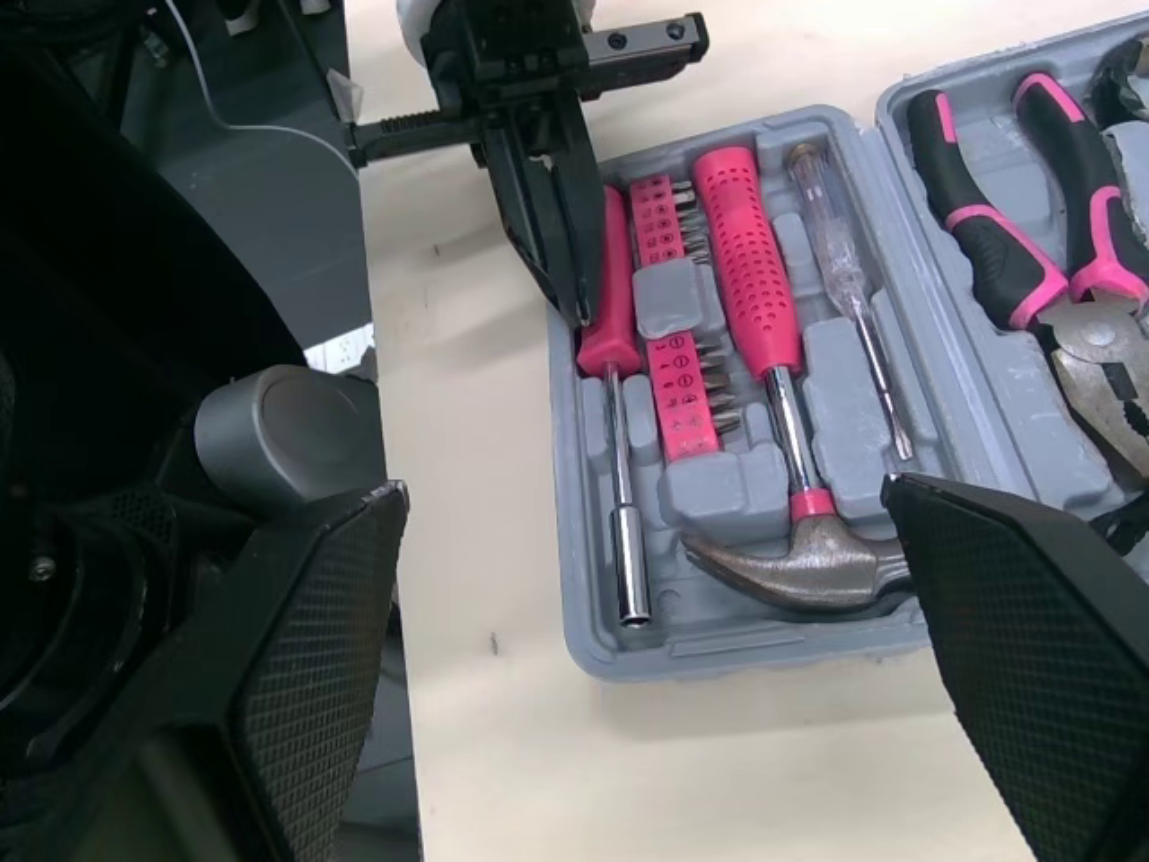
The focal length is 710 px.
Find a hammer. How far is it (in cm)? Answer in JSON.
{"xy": [832, 570], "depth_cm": 18.6}
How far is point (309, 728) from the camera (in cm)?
6.6
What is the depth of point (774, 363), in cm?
21.6
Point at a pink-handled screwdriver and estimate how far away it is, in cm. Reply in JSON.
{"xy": [607, 354], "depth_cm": 23.1}
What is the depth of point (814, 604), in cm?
18.5
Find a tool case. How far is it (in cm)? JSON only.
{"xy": [979, 399], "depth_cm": 19.2}
